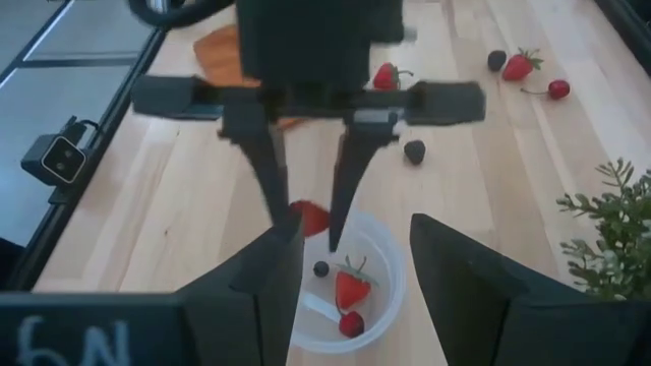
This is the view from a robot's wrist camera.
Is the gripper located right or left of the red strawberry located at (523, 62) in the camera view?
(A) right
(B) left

(B) left

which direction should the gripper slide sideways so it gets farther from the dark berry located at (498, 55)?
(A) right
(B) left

(B) left

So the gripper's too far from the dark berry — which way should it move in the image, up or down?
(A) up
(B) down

(A) up

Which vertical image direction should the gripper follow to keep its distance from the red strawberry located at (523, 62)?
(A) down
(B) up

(A) down

